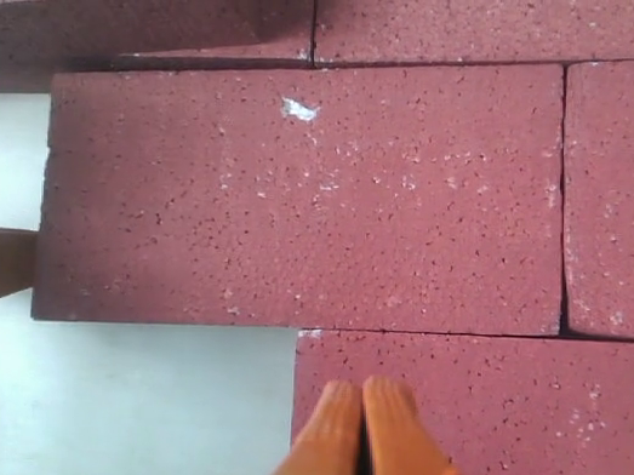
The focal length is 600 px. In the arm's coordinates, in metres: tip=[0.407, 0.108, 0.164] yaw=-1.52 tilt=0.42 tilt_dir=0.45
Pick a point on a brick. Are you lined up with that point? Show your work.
Brick: at (365, 199)
Going straight down, the gripper lands at: (415, 350)
Gap right in the picture ≈ -0.024 m
Gap up in the picture ≈ 0.065 m
Picture right, in the arm's axes = (cos(yaw), sin(yaw)) = (cos(-1.52), sin(-1.52)) = (0.051, -0.999)
Picture up, in the arm's axes = (-sin(yaw), cos(yaw)) = (0.999, 0.051)
Move = gap right × picture right + gap up × picture up = -0.024 × (0.051, -0.999) + 0.065 × (0.999, 0.051) = (0.064, 0.027) m
Target = tip + move = (0.407, 0.108) + (0.064, 0.027) = (0.471, 0.135) m
Length of the move = √(0.064² + 0.027²) = 0.069 m
Lined up (within 0.02 m)? 0.069 ≥ 0.02, so no
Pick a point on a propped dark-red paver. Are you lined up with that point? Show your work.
Propped dark-red paver: at (613, 448)
Going straight down, the gripper lands at: (415, 350)
Gap right in the picture ≈ 0.080 m
Gap up in the picture ≈ -0.036 m
Picture right, in the arm's axes = (cos(yaw), sin(yaw)) = (cos(-1.52), sin(-1.52)) = (0.051, -0.999)
Picture up, in the arm's axes = (-sin(yaw), cos(yaw)) = (0.999, 0.051)
Move = gap right × picture right + gap up × picture up = 0.080 × (0.051, -0.999) + (-0.036) × (0.999, 0.051) = (-0.032, -0.082) m
Target = tip + move = (0.407, 0.108) + (-0.032, -0.082) = (0.375, 0.026) m
Length of the move = √((-0.032)² + (-0.082)²) = 0.088 m
Lined up (within 0.02 m)? 0.088 ≥ 0.02, so no
